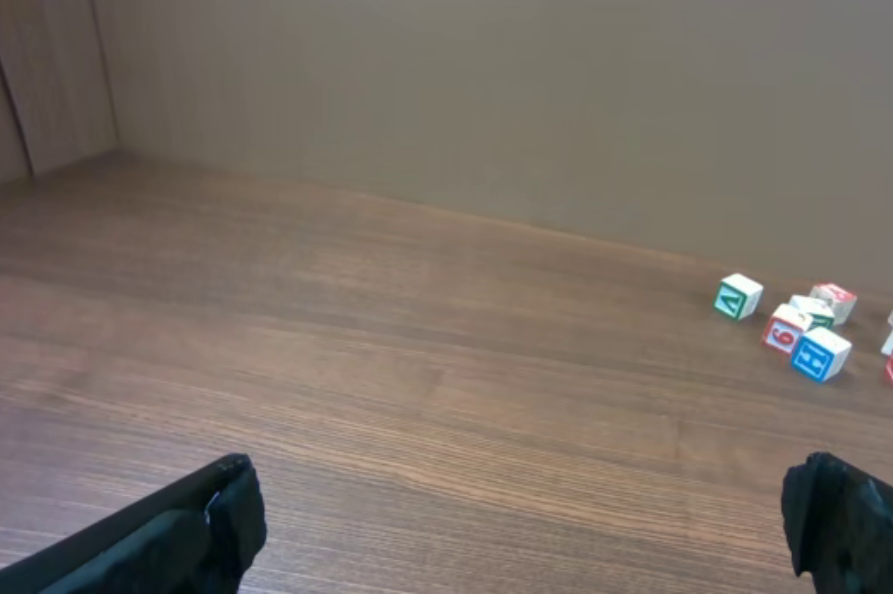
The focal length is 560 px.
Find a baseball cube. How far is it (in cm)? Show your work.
Pixel: (739, 292)
Edges: (720, 287), (757, 306)
Span in the image = √((757 - 720)² + (306 - 287)²) = 42 px
Actual span ≈ 3.6 cm
Distance = focal length · actual span / span in the image = 560 · 3.6 / 42 = 48.0 cm
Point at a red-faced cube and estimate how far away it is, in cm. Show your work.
Pixel: (789, 325)
Edges: (776, 350), (796, 310)
Span in the image = √((796 - 776)² + (350 - 310)²) = 45 px
Actual span ≈ 3.8 cm
Distance = focal length · actual span / span in the image = 560 · 3.8 / 45 = 47.3 cm
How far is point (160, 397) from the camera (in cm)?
32.8
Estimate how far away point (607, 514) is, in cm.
30.5
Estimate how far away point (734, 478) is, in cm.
34.2
